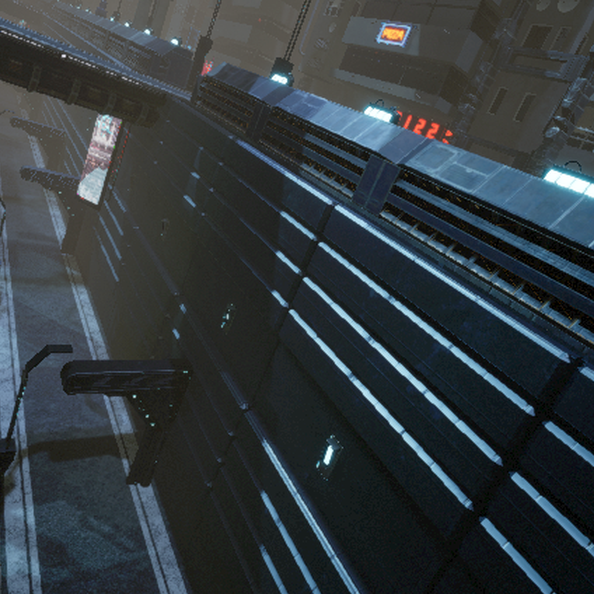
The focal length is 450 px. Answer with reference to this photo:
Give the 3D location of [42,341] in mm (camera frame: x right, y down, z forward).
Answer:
(-11285, 1856, 21068)

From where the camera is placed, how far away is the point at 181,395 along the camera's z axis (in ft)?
49.3

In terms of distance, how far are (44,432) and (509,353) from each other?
53.4 feet

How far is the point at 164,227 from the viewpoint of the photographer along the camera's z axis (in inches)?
717

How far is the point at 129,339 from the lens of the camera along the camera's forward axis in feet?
66.6

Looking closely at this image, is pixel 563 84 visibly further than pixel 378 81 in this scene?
No

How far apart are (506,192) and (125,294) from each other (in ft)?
58.0

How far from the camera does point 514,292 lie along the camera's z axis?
7.17 meters

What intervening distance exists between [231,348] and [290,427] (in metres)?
3.43

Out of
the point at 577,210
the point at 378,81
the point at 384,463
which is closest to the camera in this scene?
the point at 577,210

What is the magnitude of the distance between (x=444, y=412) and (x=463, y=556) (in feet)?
6.96

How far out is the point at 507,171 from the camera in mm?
7915

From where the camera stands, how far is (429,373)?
25.8ft

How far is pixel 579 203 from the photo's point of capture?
6.88 meters

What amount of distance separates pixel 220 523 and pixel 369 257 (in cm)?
850

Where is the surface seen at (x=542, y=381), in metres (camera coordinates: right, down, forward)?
(3.54, 1.19, 6.34)

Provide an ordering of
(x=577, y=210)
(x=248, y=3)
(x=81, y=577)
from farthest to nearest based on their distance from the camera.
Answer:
(x=248, y=3)
(x=81, y=577)
(x=577, y=210)

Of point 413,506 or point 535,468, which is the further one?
point 413,506

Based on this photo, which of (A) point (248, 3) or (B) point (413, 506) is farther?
(A) point (248, 3)

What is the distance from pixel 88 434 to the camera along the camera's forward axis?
17533 millimetres

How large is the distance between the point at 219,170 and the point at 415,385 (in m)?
10.2

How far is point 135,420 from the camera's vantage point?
62.2ft

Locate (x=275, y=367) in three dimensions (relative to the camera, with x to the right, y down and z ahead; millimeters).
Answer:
(-519, 1763, 11766)
